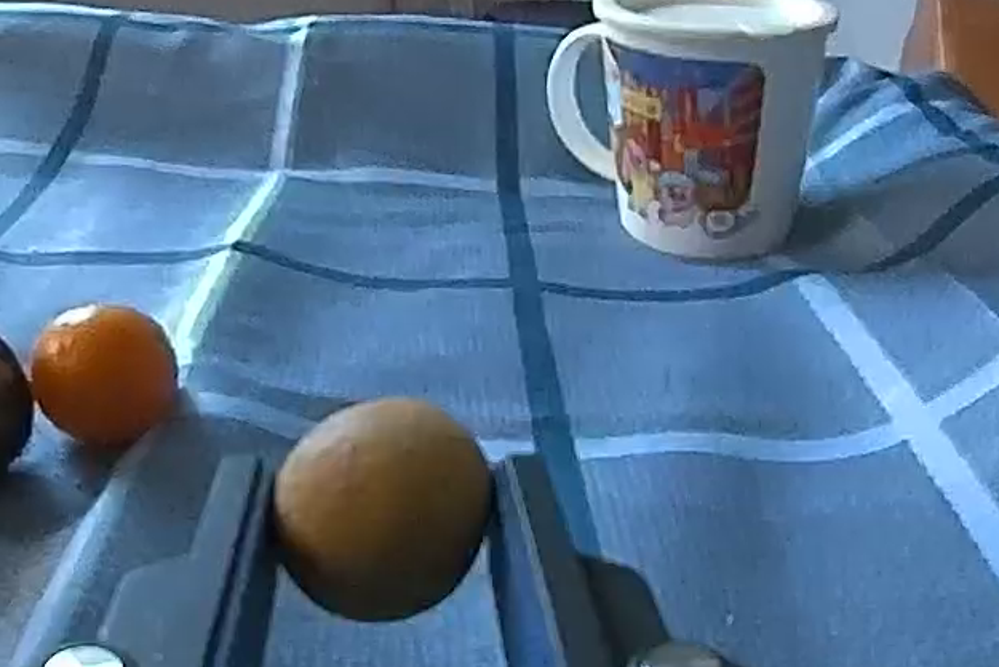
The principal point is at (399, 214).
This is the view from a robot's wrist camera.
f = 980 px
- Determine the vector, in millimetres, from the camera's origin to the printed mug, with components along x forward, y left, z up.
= 334, -121, 62
